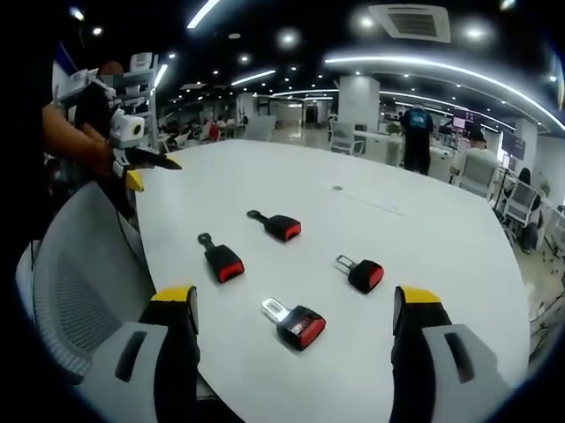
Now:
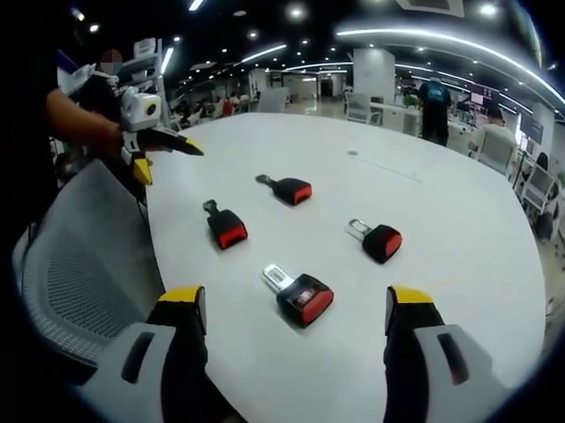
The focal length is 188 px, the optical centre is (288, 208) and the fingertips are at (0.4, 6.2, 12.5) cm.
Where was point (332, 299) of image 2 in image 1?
[324, 326]
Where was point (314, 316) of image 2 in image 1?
[309, 341]
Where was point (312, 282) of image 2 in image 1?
[306, 312]
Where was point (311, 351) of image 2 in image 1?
[307, 372]
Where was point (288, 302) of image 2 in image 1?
[287, 330]
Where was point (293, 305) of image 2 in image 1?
[291, 332]
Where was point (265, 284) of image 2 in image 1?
[264, 315]
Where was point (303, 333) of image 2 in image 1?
[300, 356]
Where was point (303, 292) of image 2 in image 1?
[299, 320]
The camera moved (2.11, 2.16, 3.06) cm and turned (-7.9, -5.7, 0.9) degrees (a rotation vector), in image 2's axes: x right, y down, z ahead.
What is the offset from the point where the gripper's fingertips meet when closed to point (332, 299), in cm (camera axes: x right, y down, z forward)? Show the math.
In image 1: (324, 326)
Lens distortion: too large to triangulate
Estimated depth ≈ 18.6 cm
Right of the camera ≈ 4.8 cm
Down from the camera ≈ 10.0 cm
From the fingertips = (right, down, depth) − fingertips = (4.8, 10.0, 18.6) − (0.4, 6.2, 12.5) = (4.4, 3.8, 6.1) cm
Between the fingers? no
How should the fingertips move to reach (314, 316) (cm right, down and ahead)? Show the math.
In image 1: (309, 341)
Lens distortion: too large to triangulate
Estimated depth ≈ 17.2 cm
Right of the camera ≈ 2.7 cm
Down from the camera ≈ 11.4 cm
From the fingertips = (right, down, depth) − fingertips = (2.7, 11.4, 17.2) − (0.4, 6.2, 12.5) = (2.3, 5.2, 4.7) cm
Between the fingers? no
